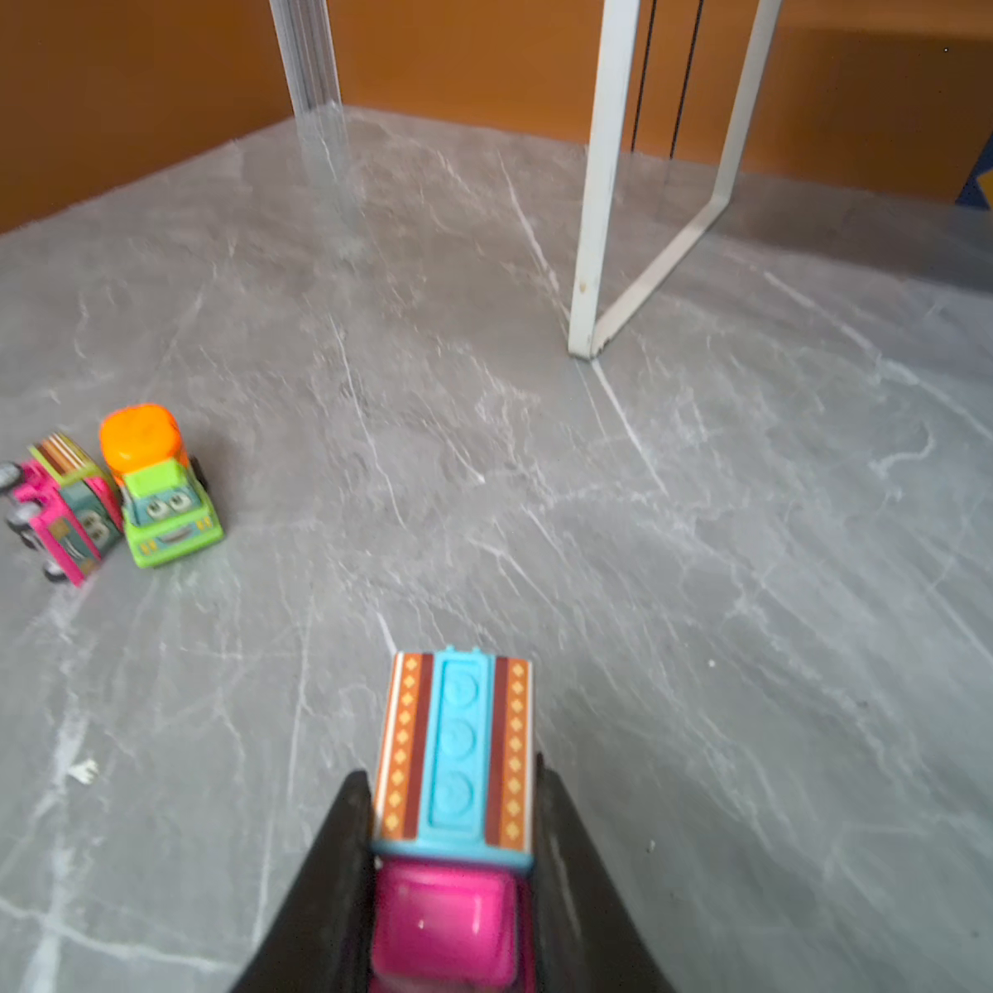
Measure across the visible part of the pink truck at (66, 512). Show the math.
Physical size ~ 4.4 cm
Edge pixels: (28, 460), (100, 560)
Size in pixels = sqrt((100 - 28)**2 + (560 - 460)**2) = 123 px
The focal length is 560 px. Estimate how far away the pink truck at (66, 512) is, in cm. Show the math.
Depth = focal length * physical size / size in pixels = 560 * 4.4 / 123 = 20.0 cm
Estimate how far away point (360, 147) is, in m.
0.50
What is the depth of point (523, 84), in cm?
52.2
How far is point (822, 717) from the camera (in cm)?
15.5
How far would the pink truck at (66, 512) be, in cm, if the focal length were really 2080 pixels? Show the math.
Depth = focal length * physical size / size in pixels = 2080 * 4.4 / 123 = 74.4 cm
